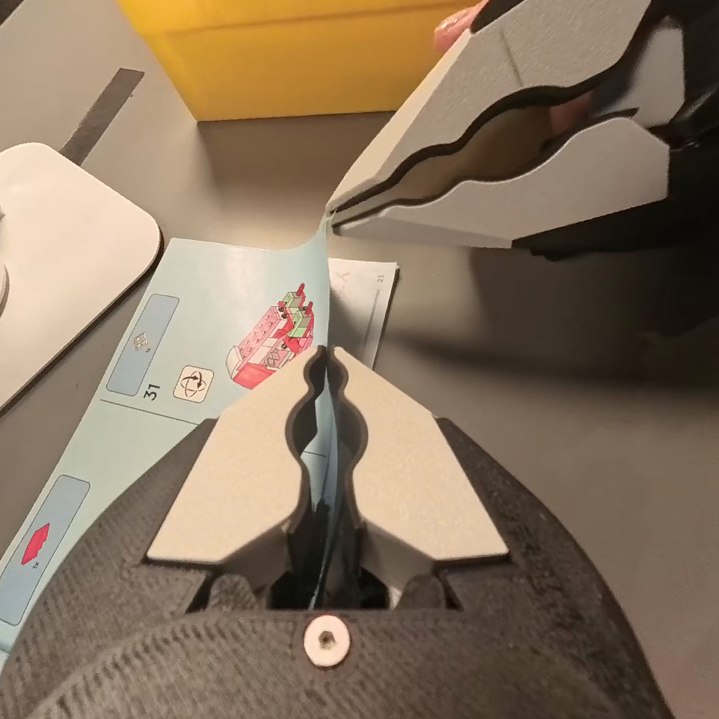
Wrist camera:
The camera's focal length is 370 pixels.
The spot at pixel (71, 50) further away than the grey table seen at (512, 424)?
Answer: yes
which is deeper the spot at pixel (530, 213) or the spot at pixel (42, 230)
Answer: Farther: the spot at pixel (42, 230)
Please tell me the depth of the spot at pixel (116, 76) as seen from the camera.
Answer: About 27.2cm.
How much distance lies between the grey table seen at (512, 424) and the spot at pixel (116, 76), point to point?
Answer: Somewhere around 35.0cm.
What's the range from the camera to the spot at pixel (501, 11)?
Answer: It's 10.9cm away.
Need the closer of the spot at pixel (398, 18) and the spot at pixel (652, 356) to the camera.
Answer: That would be the spot at pixel (652, 356).
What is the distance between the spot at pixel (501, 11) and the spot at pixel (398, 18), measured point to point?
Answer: About 9.6cm apart.
